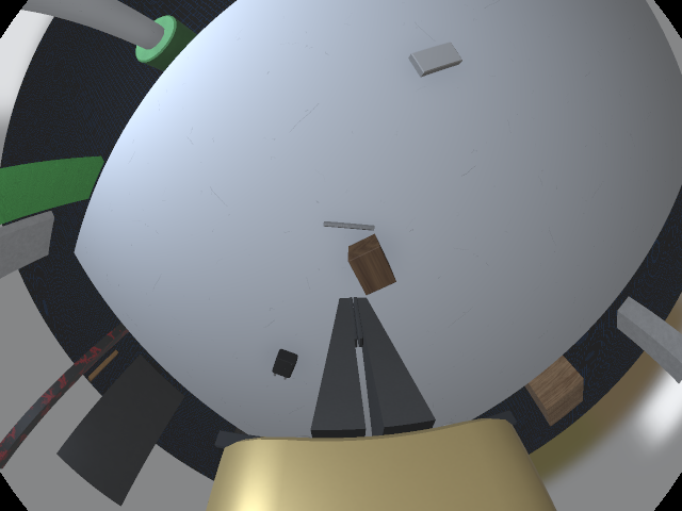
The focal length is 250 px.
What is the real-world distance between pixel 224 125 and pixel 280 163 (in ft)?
0.328

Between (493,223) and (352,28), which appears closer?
(352,28)

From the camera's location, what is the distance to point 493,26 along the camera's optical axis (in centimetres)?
20.9

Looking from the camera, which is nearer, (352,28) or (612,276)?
(352,28)

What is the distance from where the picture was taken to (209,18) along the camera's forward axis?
84.5cm

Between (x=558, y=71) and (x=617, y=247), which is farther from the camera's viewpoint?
(x=617, y=247)

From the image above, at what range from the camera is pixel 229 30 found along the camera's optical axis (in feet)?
0.755

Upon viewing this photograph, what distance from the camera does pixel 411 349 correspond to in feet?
1.239

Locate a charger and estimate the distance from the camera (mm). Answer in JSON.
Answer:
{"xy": [285, 363], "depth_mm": 364}

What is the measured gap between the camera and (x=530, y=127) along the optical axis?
0.258 meters

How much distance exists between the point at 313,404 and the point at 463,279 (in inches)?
14.03

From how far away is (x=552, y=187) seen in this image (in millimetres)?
283

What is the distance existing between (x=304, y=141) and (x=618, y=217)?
62.0cm

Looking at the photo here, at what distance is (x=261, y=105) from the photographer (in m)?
0.271

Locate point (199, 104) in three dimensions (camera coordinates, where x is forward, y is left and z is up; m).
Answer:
(0.268, 0.197, 0.210)

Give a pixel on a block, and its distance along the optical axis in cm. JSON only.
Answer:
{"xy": [370, 264], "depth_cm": 27.1}

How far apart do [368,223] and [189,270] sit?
0.285 metres

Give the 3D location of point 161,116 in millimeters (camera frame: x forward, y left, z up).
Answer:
(271, 272, 211)

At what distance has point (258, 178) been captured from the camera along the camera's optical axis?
0.302m
